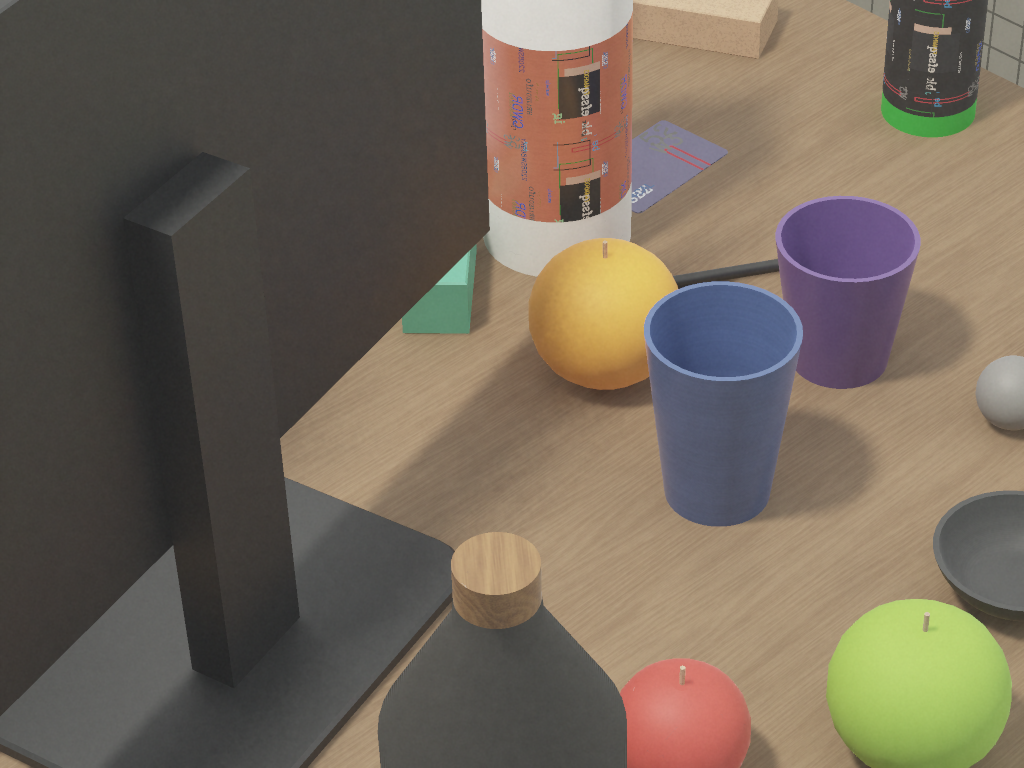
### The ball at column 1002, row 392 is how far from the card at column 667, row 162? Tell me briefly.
My estimate is 0.31 m.

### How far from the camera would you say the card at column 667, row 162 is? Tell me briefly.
About 1.55 m.

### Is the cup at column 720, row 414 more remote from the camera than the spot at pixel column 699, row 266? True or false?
false

